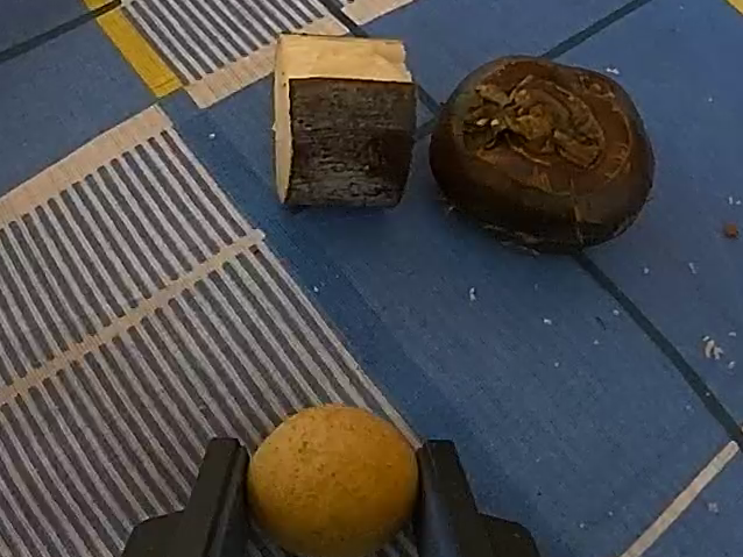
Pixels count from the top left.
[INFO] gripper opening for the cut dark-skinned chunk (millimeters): 25
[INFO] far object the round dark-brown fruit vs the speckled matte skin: round dark-brown fruit
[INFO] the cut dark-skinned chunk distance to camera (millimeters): 123
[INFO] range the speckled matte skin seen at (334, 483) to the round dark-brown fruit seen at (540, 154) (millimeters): 71
